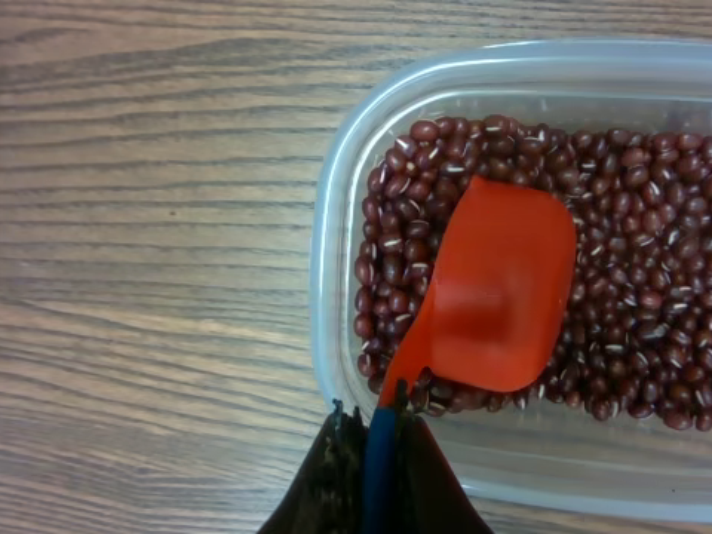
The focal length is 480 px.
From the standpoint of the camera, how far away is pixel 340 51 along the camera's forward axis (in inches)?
7.54

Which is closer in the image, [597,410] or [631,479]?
[597,410]

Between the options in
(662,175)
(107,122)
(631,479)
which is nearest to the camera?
(662,175)

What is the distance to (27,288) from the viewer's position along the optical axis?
0.745 feet

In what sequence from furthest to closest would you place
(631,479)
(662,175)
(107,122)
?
(107,122), (631,479), (662,175)

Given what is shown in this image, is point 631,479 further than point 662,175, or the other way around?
point 631,479

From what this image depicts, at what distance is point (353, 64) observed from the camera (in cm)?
19.1

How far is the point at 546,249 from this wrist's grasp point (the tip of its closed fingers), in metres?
0.07

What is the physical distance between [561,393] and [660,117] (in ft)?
0.31

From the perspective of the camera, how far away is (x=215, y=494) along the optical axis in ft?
0.73

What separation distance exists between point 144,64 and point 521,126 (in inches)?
6.18

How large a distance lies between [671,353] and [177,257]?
192 millimetres

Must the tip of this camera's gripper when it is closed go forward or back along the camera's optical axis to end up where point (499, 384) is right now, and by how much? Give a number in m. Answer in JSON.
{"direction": "forward", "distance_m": 0.034}

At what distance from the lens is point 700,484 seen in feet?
0.61

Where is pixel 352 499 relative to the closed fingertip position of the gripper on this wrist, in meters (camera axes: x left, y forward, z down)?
(0.007, -0.031, -0.004)

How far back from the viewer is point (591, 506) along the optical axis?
19.4 cm

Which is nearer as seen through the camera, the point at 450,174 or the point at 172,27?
the point at 450,174

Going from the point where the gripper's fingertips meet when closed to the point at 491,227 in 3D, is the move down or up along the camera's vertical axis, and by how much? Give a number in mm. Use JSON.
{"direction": "up", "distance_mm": 45}

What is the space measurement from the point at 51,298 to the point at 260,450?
0.12 m

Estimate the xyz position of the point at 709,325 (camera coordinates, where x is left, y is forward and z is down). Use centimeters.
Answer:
(-11.5, 14.7, 1.9)

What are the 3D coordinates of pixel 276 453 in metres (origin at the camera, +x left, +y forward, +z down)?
(0.035, 0.216, 0.082)

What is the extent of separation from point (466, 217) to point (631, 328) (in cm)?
7.7

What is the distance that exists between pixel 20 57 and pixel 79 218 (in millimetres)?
73

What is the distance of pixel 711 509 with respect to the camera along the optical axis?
0.603ft

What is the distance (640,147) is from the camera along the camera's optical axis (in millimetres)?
143

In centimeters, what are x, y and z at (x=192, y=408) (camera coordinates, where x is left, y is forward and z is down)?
(7.2, 22.0, 6.3)

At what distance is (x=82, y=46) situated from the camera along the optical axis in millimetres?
210
